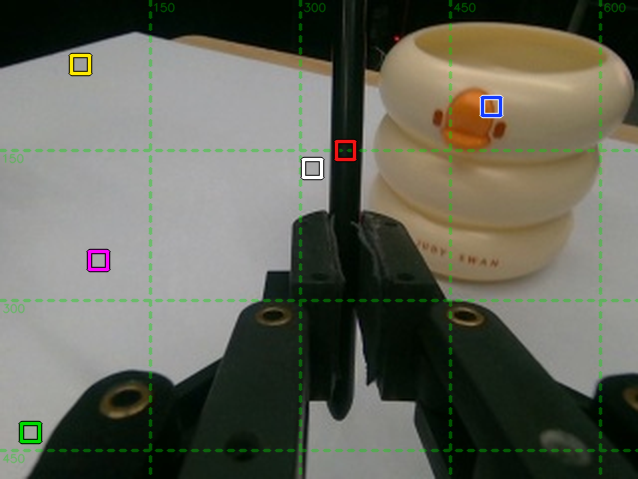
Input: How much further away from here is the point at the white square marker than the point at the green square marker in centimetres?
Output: ~14.9 centimeters
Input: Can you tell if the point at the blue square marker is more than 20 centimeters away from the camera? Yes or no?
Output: no
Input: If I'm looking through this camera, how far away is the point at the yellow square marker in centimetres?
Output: ~47.5 centimeters
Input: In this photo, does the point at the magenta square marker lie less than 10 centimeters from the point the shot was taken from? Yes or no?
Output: no
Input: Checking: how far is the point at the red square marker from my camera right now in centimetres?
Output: ~8.4 centimeters
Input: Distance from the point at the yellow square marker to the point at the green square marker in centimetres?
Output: ~44.7 centimeters
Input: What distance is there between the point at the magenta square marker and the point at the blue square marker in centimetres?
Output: ~19.8 centimeters
